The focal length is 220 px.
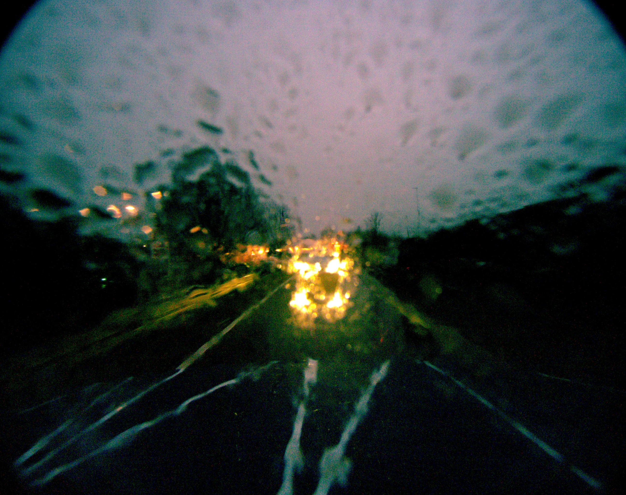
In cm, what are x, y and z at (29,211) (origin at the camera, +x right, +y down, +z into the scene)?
(-421, -57, 325)

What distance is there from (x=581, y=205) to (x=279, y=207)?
2055 cm

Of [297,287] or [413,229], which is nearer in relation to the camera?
[297,287]

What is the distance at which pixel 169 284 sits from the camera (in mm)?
25591

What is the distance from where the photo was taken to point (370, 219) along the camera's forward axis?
15041 millimetres

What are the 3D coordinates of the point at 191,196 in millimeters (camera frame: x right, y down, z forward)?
(-5725, -2499, 10257)

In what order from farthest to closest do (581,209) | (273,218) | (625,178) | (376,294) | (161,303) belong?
(625,178), (273,218), (161,303), (581,209), (376,294)

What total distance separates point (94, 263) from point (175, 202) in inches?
235

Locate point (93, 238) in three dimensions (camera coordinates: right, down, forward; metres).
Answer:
(-3.63, -0.18, 3.61)

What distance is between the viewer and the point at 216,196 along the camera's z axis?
32.3 feet

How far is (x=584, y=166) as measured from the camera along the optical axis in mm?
37666

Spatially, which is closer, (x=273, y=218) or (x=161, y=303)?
(x=161, y=303)

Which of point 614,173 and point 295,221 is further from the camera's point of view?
point 614,173

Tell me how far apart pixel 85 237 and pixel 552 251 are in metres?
16.9

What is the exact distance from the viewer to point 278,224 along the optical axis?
76.7 feet

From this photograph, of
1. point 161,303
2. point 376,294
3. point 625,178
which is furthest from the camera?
point 625,178

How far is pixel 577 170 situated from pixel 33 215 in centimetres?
6304

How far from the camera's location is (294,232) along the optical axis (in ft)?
74.6

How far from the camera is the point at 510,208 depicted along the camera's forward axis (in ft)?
43.0

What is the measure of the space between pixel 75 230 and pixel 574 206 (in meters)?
16.5

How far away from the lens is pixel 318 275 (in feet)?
31.5

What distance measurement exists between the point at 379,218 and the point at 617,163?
172ft

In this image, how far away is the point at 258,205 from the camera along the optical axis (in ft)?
37.9
